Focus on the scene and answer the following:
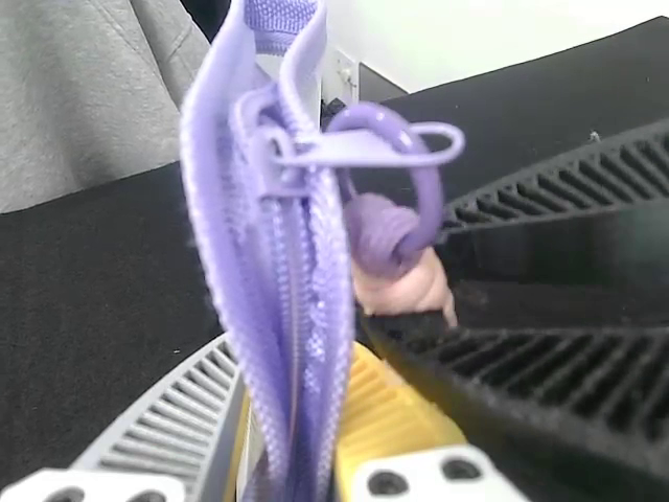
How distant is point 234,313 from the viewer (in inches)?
3.12

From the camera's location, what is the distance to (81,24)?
426mm

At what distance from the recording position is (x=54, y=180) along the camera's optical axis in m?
0.472

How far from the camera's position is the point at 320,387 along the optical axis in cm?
8.5

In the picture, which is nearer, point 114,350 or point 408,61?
point 114,350

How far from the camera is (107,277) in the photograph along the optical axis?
0.368 metres

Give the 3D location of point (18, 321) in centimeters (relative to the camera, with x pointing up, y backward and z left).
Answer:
(-5.5, -34.3, 21.9)

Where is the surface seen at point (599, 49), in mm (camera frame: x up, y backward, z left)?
(199, -484, -281)

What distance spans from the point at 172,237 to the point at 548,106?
14.04 inches

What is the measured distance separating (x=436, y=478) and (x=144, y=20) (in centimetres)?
51.3

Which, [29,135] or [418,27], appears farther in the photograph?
[418,27]

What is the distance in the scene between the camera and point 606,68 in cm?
46.0

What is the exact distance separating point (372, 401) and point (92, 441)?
0.240 m

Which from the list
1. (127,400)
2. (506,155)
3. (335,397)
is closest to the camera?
(335,397)

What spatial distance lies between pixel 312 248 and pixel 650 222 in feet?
0.221

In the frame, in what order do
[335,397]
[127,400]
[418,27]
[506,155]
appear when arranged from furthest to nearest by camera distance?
1. [418,27]
2. [506,155]
3. [127,400]
4. [335,397]

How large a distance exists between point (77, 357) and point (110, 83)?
0.891 ft

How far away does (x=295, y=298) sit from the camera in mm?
84

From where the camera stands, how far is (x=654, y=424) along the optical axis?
0.239 ft

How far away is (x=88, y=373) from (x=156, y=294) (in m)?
0.071

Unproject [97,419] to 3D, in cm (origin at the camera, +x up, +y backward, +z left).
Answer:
(-10.2, -28.0, 13.2)

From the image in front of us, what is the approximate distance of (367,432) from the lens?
8.4 centimetres

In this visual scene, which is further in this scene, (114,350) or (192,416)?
(114,350)
